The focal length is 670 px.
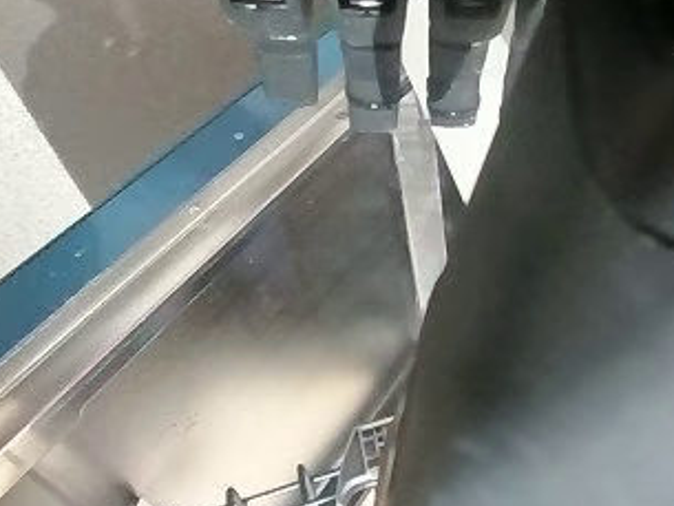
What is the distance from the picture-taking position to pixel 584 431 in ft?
0.212

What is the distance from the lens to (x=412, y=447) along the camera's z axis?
8.3 cm

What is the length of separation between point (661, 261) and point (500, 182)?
0.015m

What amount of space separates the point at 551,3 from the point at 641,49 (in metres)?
0.010

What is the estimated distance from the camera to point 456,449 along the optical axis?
76 mm

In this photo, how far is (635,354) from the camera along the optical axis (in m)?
0.057

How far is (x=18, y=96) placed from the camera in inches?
33.21

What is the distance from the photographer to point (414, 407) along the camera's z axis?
3.20 inches

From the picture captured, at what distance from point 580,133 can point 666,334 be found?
0.020m

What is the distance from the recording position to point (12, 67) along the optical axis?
0.825 meters

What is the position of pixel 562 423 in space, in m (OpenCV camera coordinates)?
(0.022, 0.017, 0.065)

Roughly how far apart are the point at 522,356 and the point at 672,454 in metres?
0.018

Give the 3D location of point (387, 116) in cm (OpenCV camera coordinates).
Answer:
(1.3, -3.6, 17.5)

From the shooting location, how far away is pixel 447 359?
0.072 meters

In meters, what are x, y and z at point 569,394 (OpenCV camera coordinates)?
(0.022, 0.014, 0.063)

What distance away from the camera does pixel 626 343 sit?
0.056 meters
